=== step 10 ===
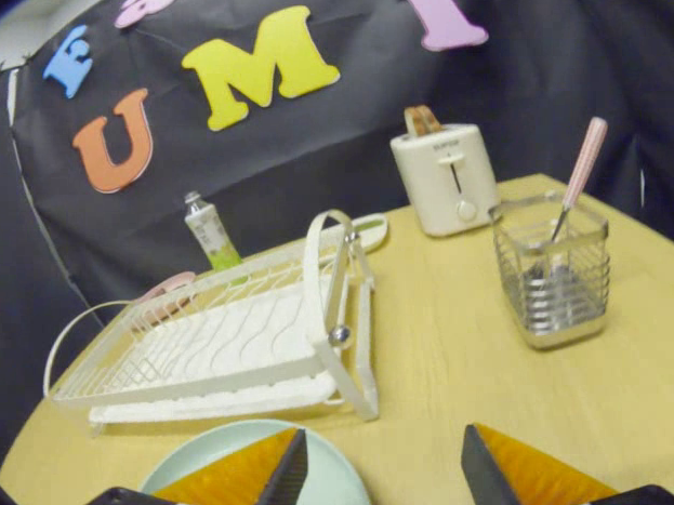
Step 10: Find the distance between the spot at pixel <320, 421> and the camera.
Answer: approximately 23.8 cm
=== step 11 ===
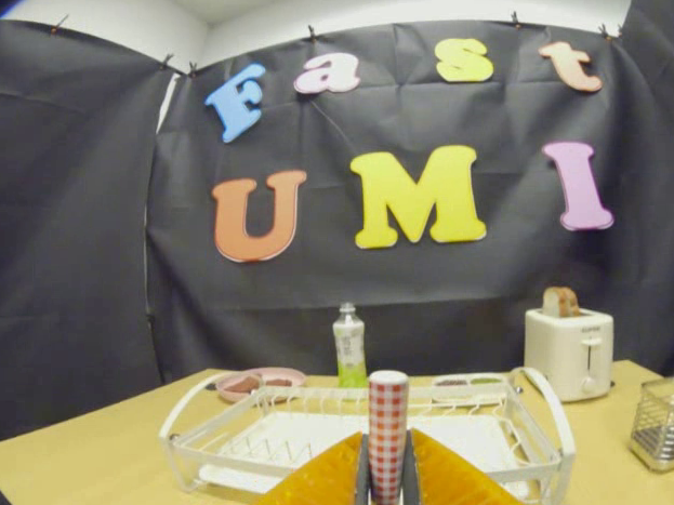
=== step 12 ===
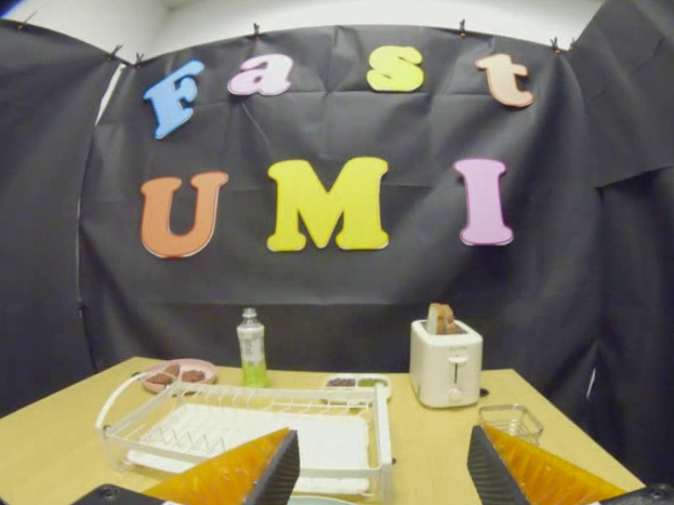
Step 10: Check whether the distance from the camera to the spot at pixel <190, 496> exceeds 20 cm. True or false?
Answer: false
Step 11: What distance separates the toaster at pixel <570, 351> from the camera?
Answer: approximately 45.8 cm
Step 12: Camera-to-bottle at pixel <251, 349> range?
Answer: approximately 73.5 cm
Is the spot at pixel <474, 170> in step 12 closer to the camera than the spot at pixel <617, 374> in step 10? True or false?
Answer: false
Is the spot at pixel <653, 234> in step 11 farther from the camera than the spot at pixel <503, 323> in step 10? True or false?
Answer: true
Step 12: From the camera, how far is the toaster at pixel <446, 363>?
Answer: approximately 60.4 cm
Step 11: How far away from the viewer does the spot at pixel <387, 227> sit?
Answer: approximately 93.4 cm
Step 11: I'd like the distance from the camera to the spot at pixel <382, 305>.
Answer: approximately 89.5 cm
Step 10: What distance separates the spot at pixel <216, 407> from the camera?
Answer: approximately 26.0 cm
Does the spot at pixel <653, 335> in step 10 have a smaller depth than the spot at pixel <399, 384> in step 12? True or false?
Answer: true
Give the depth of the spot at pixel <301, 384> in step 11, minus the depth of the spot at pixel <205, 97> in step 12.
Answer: -37.1 cm
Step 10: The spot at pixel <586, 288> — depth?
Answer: approximately 20.6 cm
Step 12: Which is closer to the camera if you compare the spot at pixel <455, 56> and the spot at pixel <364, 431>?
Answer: the spot at pixel <364, 431>
